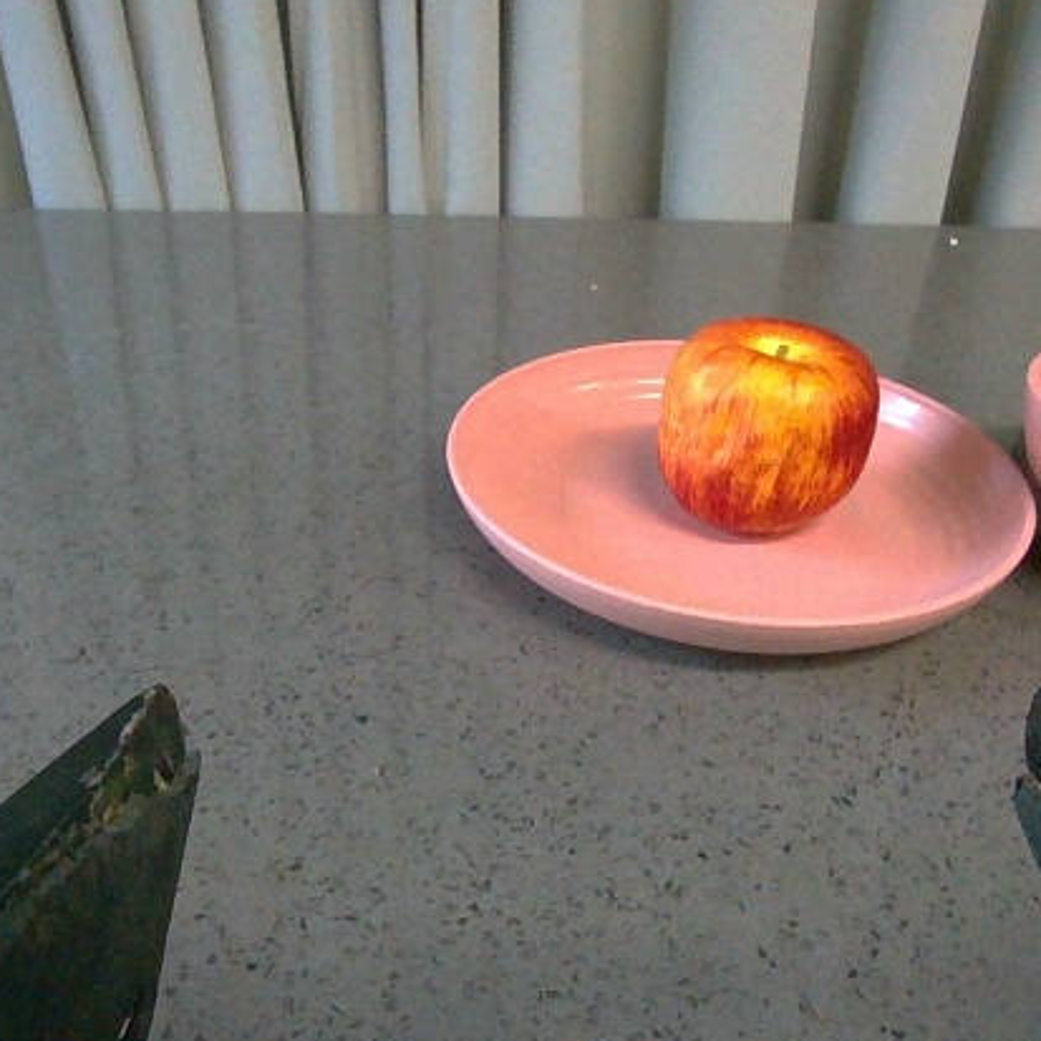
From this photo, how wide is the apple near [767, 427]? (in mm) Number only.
65
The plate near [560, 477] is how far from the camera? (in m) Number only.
0.369
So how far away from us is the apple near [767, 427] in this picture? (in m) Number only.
0.300
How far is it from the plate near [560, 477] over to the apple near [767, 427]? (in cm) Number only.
9.1
